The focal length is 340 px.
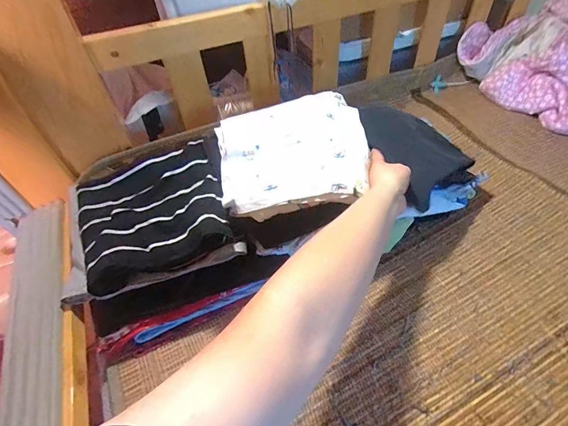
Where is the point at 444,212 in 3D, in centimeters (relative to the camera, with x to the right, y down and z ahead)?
(27.1, -0.1, 54.3)

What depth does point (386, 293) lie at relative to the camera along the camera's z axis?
0.492 metres

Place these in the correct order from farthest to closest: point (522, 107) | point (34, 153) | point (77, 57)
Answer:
point (522, 107) → point (34, 153) → point (77, 57)

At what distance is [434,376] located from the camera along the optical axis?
417mm

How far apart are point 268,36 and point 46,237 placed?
1.524 feet

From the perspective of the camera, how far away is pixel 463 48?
0.753 m

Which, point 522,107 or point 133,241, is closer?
point 133,241

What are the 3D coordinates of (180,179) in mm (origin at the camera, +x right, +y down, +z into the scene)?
(-144, -47, 494)

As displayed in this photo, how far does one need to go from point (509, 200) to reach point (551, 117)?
28.2cm

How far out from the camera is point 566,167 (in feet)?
2.011

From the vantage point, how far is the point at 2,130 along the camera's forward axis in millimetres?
541

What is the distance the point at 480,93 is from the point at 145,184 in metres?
0.784

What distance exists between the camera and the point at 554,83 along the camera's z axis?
660mm

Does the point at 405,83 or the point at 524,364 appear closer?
the point at 524,364

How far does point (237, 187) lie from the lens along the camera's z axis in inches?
17.19

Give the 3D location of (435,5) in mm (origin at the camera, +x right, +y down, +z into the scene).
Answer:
(317, -433, 673)

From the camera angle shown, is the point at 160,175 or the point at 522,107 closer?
the point at 160,175

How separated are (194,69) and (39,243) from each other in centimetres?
35.2

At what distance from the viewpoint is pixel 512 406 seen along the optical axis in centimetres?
38.6

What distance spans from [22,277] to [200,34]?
43.3 cm

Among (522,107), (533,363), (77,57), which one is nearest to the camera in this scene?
(533,363)

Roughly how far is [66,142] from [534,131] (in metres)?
0.891

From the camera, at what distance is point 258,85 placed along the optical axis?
2.081 ft
